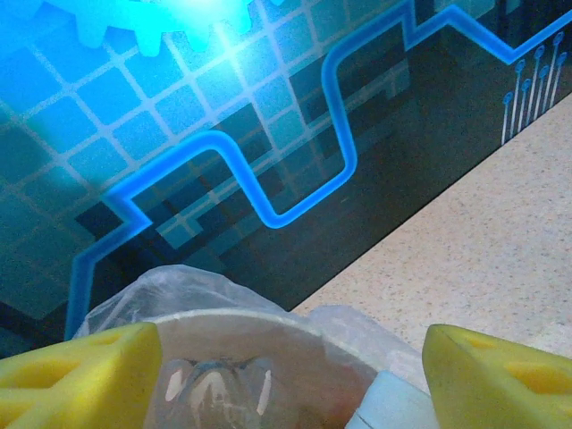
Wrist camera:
The depth of the point at (386, 226) is 50.4cm.
Between the point at (143, 26) and the point at (220, 313), the object deeper in the scene is the point at (143, 26).
A straight line from the point at (353, 206) to the point at (297, 52) would be 20.8cm long.
The image puts the point at (353, 206) at a depth of 44.3cm.
